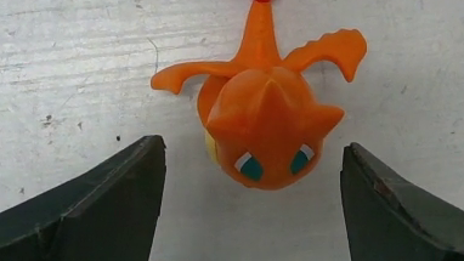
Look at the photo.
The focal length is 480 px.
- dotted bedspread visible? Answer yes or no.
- No
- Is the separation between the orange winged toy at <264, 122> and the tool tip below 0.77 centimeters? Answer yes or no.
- No
